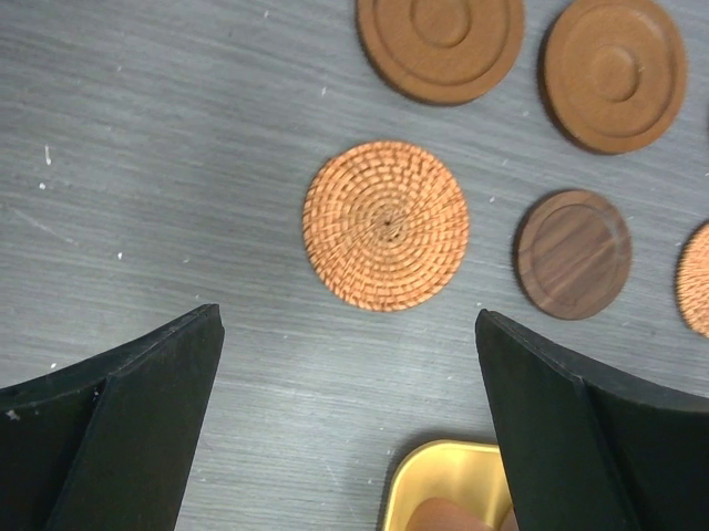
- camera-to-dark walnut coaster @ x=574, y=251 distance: 29.6 cm
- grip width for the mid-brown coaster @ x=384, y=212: 10.5 cm
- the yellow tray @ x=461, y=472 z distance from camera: 29.2 cm
